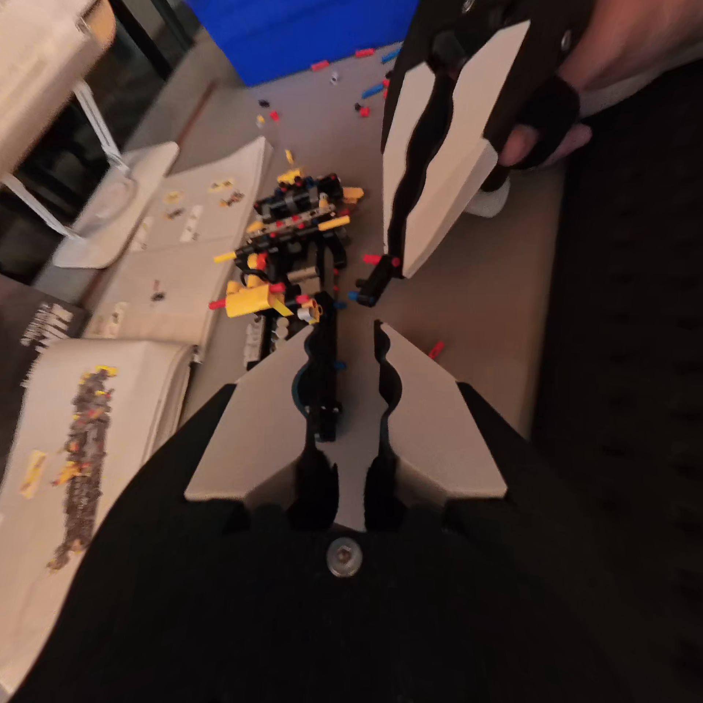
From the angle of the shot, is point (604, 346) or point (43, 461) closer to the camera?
point (604, 346)

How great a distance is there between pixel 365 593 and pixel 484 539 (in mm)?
25

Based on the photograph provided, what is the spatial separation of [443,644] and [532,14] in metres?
0.19

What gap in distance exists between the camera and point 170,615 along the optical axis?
43 mm

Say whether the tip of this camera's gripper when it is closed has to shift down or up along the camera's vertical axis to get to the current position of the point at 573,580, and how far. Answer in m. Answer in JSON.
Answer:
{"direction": "down", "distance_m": 0.054}

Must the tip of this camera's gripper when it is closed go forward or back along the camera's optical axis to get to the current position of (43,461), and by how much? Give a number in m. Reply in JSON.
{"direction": "forward", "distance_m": 0.128}

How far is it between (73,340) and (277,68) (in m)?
0.43

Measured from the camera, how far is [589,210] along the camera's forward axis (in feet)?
0.57

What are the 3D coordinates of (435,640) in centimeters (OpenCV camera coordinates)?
(1.2, 4.0, 4.1)

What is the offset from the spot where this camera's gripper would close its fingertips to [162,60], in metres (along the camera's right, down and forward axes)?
(-1.134, -1.732, 1.616)

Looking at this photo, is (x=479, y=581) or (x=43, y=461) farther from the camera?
(x=43, y=461)

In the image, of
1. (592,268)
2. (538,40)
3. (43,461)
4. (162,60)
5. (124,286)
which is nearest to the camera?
(538,40)

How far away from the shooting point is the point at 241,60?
1.315 ft

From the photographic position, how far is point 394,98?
0.529ft

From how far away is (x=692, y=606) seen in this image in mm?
104

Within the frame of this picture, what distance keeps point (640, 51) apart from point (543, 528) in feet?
0.68

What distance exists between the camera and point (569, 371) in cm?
14.7

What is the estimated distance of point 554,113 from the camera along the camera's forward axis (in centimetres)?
12.9

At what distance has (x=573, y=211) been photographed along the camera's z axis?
7.09 inches

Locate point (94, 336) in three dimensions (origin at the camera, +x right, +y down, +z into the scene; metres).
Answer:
(-0.289, -0.017, 0.332)

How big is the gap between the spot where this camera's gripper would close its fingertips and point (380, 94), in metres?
0.31

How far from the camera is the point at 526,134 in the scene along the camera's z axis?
0.422 feet

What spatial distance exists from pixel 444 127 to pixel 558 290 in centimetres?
10.9

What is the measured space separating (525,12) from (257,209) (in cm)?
23.3

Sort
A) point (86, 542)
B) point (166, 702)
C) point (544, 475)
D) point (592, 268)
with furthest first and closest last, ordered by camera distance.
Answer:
point (86, 542), point (592, 268), point (544, 475), point (166, 702)

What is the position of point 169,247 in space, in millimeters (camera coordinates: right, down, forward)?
(-215, -123, 348)

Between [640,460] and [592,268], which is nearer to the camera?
[640,460]
